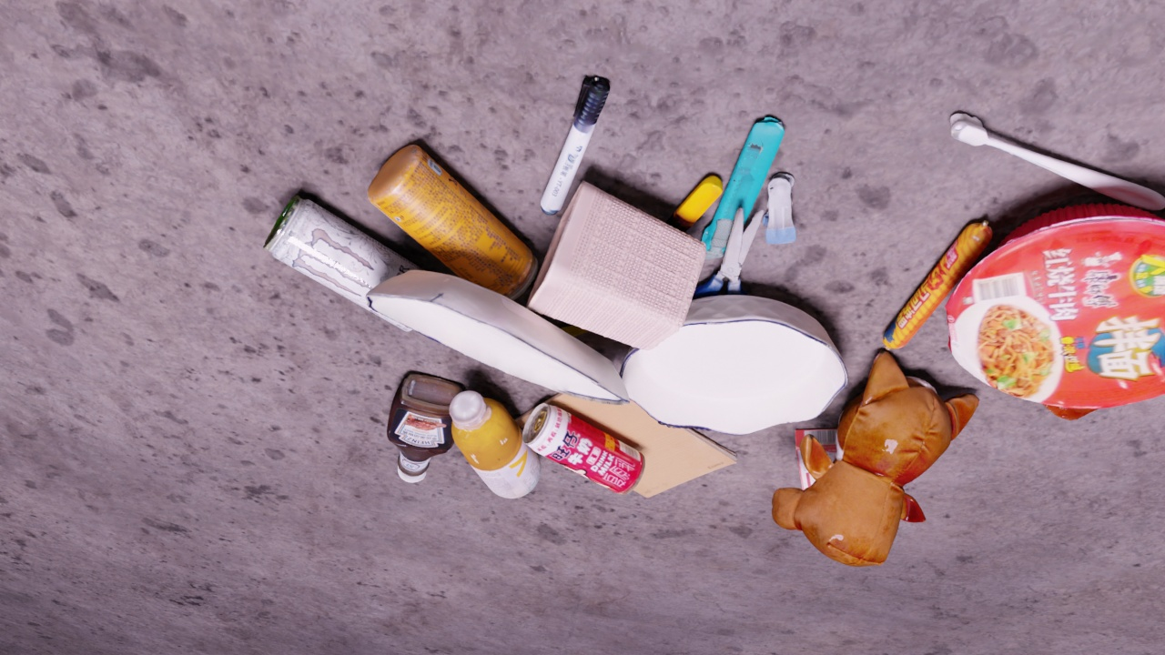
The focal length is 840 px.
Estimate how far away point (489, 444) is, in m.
0.881
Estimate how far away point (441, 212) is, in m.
0.655
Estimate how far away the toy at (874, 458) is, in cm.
79.9
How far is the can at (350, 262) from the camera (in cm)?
73.8
